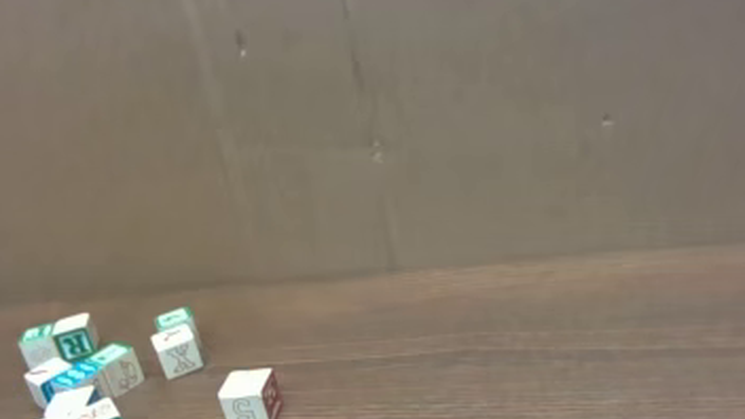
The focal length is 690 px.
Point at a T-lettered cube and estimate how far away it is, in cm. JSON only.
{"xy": [250, 392], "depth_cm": 45.4}
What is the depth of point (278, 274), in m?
0.695
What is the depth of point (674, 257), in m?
0.564
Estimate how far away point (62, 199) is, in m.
0.736
